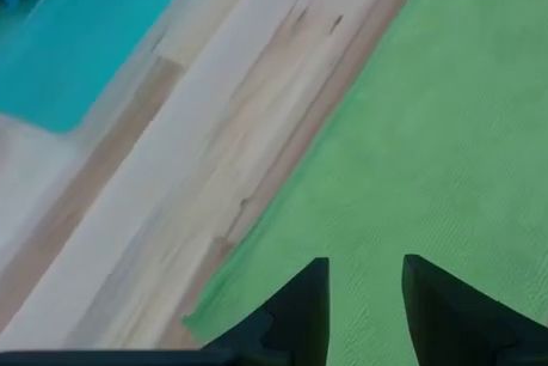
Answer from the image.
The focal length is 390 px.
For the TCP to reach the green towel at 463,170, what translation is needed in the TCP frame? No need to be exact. right: 6 cm, then up: 0 cm, then forward: 11 cm
